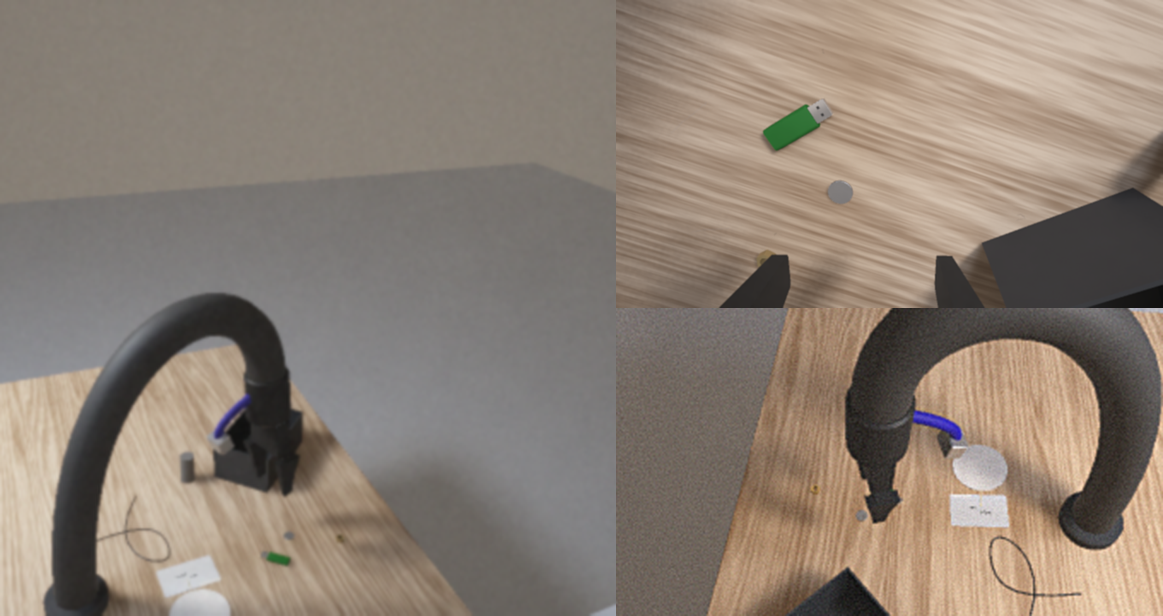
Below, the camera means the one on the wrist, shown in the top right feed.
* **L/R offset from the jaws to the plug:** Left: 1.9 inches
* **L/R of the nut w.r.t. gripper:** Left
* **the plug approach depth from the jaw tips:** 3.5 inches
